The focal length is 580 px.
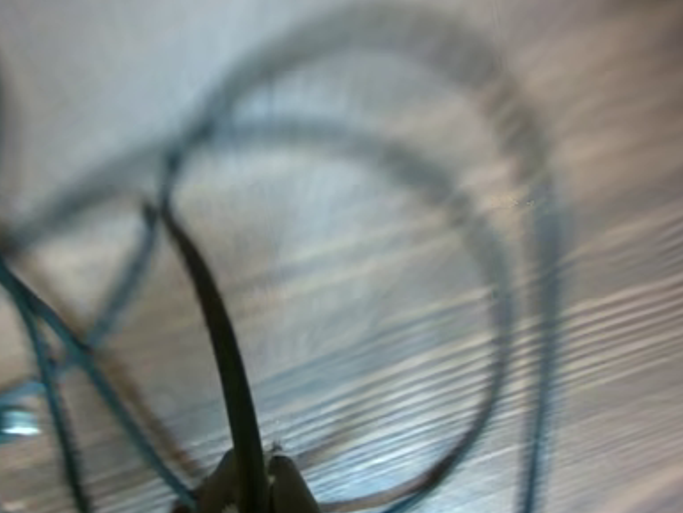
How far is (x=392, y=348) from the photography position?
0.209 m

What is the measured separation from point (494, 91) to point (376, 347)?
9.8 cm

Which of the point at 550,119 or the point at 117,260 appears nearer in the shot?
the point at 117,260

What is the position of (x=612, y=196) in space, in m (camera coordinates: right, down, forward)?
(0.096, -0.021, 0.222)

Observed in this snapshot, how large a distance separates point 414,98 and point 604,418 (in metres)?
0.138

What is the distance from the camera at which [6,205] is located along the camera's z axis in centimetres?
17.8

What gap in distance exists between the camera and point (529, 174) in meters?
0.215

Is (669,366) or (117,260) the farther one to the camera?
(669,366)

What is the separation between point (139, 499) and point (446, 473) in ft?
0.367

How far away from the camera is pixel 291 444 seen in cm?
20.3

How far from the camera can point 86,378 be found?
18.7 cm

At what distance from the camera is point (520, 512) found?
223 millimetres

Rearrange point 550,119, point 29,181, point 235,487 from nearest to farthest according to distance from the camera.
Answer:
point 235,487
point 29,181
point 550,119

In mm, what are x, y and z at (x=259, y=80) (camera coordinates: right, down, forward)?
(-28, -59, 193)

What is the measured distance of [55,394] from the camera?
185 mm

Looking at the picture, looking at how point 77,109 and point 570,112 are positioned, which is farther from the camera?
point 570,112

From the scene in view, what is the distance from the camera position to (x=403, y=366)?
21.0 cm

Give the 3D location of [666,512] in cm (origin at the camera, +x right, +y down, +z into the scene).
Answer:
(12.4, 9.9, 23.5)

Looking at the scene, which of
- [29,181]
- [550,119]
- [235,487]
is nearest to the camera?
[235,487]

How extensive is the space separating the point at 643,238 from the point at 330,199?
11.6cm

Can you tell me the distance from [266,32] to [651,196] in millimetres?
150

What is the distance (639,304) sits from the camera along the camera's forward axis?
0.744ft

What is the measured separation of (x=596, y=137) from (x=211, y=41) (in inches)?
5.47
